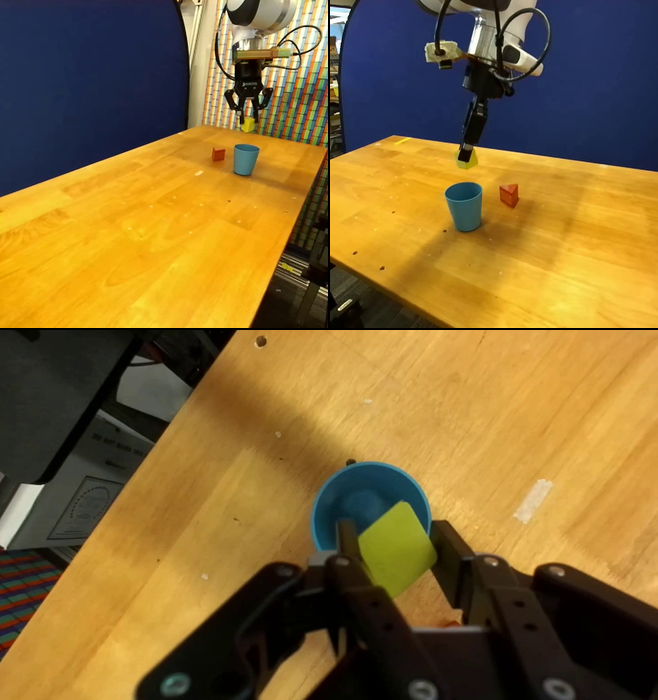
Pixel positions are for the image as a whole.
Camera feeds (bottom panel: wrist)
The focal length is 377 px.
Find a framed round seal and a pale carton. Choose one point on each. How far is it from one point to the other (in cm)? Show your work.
Framed round seal: pixel (89, 504), depth: about 91.1 cm
Pale carton: pixel (106, 471), depth: about 89.5 cm
Offset across the image: about 9.2 cm
Depth offset = 91.1 - 89.5 = 1.6 cm
Distance = sqrt(offset across the image^2 + depth offset^2) = sqrt(9.2^2 + 1.6^2) = 9.3 cm
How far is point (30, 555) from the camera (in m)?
0.88
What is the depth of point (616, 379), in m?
0.31
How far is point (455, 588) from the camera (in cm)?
14.2
